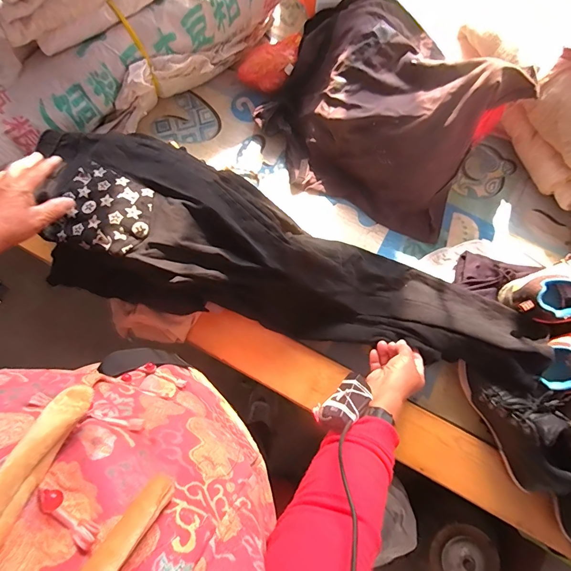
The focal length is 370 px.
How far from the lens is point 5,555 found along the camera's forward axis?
0.559 feet

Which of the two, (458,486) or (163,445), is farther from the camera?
(458,486)

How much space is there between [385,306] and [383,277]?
0.178ft

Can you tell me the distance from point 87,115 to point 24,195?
0.306 meters

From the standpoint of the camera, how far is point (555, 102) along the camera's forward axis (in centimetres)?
69.3

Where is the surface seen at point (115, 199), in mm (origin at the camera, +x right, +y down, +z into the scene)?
(-240, -122, 524)

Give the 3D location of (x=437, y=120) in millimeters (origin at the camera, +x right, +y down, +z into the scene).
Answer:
(264, -288, 647)

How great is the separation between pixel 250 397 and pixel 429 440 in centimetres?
79.6

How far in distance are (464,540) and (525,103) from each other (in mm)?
1043

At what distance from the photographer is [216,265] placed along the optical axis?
0.544m

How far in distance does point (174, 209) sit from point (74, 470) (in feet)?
1.238

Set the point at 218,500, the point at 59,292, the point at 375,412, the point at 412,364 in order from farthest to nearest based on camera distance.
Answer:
the point at 59,292, the point at 412,364, the point at 375,412, the point at 218,500

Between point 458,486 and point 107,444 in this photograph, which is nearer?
point 107,444

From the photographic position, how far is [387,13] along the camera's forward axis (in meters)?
0.718

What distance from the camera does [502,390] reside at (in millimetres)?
597

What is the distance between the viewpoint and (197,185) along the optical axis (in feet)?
1.782

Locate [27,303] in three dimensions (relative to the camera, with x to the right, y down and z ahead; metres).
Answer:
(-1.083, 0.077, 1.559)

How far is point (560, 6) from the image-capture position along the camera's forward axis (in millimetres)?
782

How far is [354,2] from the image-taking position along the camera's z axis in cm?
72.7

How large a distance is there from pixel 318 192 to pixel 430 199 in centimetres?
22.4

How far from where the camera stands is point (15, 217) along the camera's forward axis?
1.487 ft

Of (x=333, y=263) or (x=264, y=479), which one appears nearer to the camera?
(x=264, y=479)

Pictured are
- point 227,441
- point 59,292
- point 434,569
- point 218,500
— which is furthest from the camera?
point 59,292
